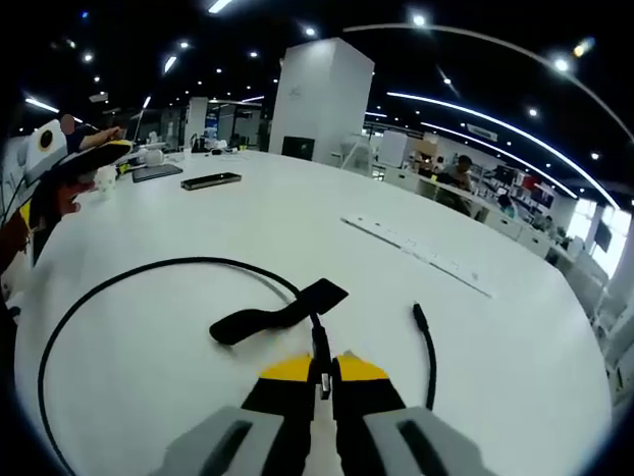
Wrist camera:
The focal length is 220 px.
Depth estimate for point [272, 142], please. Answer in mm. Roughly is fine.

3067

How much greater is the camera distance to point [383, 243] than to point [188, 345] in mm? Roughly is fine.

213

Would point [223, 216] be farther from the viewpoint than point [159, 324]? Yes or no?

yes

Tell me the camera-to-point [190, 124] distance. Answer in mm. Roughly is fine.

4757

